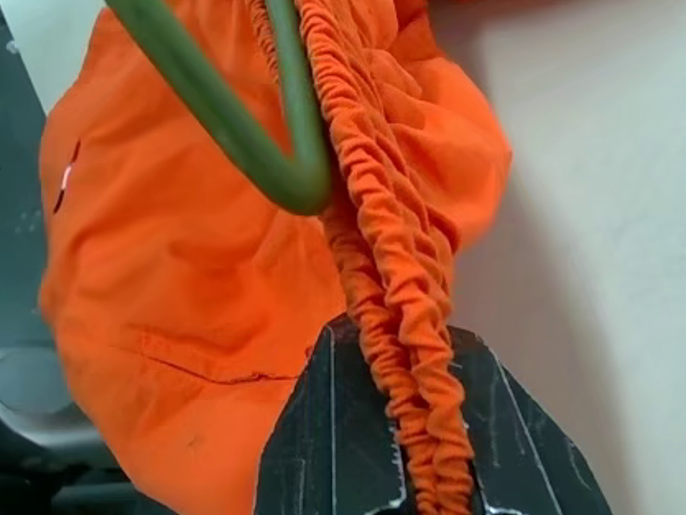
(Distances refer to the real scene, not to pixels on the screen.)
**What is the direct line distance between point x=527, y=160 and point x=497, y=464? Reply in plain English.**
I get 209 millimetres.

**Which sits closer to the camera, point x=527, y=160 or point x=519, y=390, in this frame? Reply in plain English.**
Point x=519, y=390 is closest.

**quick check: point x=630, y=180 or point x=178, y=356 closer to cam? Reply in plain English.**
Point x=178, y=356 is in front.

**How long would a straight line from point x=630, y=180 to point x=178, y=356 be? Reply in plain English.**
That's roughly 170 millimetres.

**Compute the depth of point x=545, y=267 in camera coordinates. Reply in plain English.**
About 229 millimetres from the camera.

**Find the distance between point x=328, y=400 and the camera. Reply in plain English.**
Looks like 66 millimetres.

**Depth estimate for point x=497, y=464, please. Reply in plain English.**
Looks like 60 millimetres.

